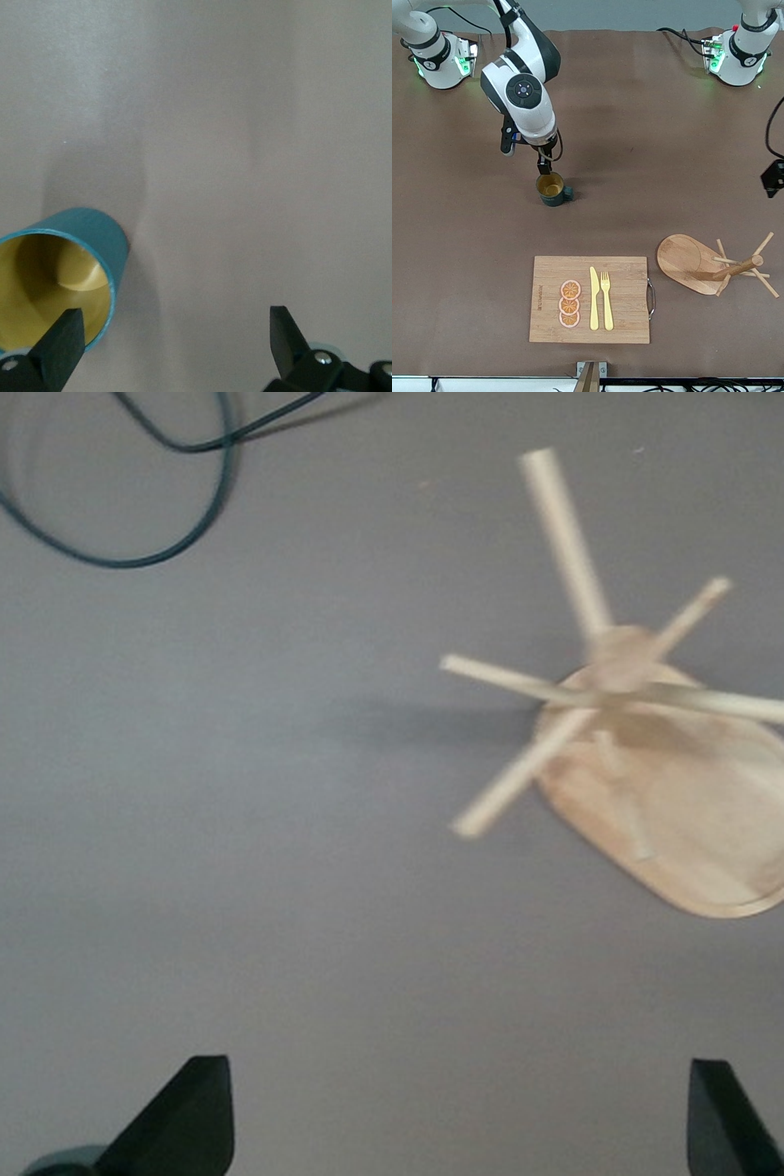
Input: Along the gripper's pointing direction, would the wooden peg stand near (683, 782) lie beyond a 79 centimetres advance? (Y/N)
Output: N
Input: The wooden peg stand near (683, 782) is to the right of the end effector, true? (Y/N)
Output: Y
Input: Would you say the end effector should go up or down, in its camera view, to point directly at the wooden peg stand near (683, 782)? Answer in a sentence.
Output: In the wrist camera frame, the gripper points at the wooden peg stand near (683, 782) by going up.
